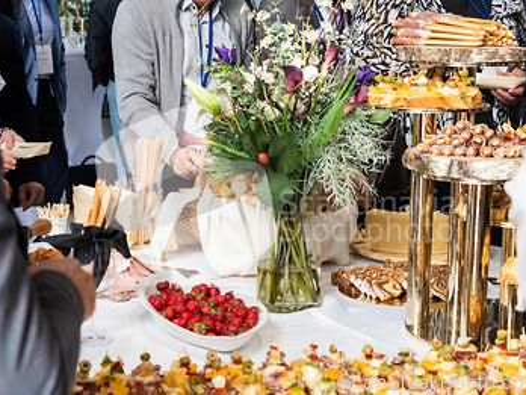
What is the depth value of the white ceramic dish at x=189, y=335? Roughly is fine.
The camera is 1.8 m from the white ceramic dish at x=189, y=335.
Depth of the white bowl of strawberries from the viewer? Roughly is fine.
Roughly 1.8 m.
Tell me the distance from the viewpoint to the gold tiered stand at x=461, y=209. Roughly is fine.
I'd say 1.9 m.
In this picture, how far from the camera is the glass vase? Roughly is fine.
Maybe 2.0 m.
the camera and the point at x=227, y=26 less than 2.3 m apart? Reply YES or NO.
NO
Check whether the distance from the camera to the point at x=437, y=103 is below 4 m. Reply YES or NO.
YES
